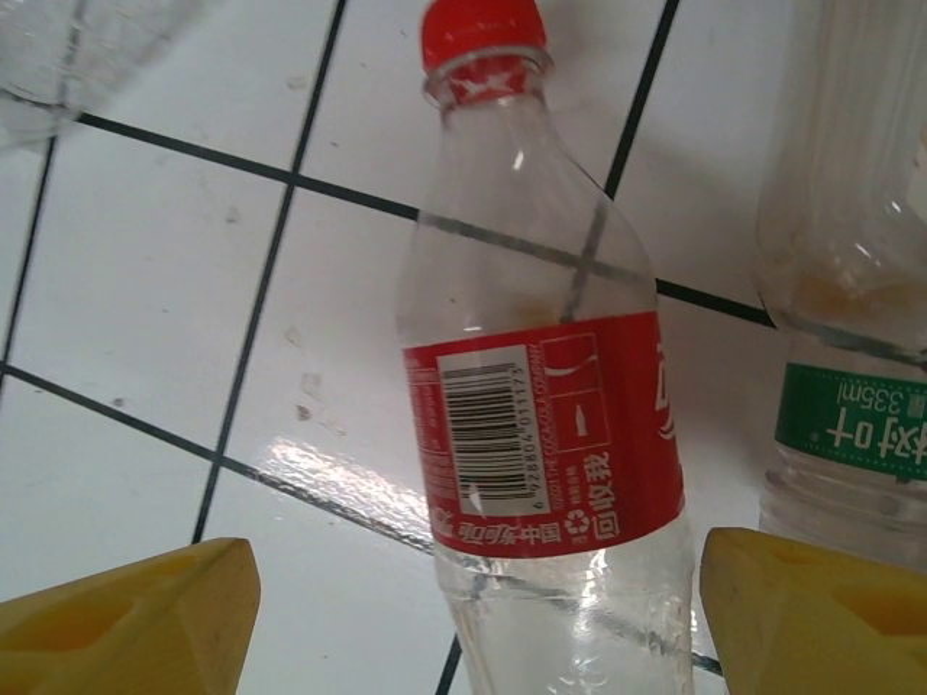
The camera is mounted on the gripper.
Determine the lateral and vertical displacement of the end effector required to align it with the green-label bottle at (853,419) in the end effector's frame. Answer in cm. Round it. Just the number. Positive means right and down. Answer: (8, -1)
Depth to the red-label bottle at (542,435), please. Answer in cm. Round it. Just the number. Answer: 11
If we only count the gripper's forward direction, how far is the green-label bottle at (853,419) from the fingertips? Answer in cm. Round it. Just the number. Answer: 3
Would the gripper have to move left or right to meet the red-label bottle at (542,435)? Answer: right
